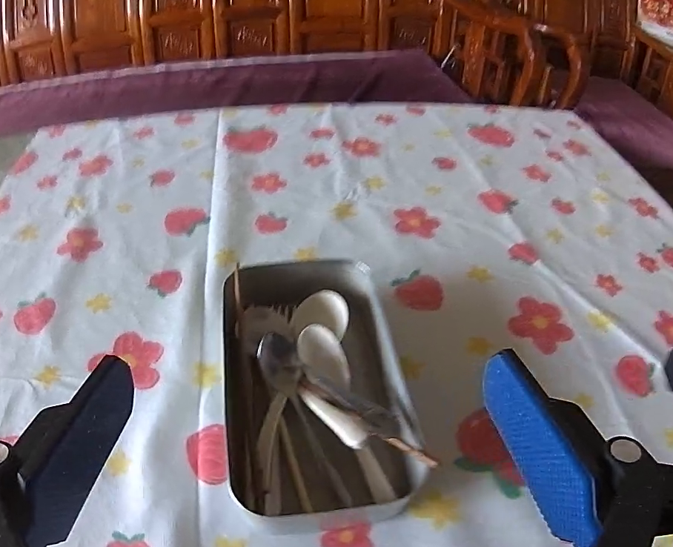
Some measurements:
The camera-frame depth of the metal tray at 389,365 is 33cm.
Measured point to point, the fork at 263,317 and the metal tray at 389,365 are 11cm apart.
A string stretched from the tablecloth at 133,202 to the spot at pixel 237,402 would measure 31cm.
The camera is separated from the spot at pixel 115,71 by 112cm.
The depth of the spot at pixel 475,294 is 44cm.
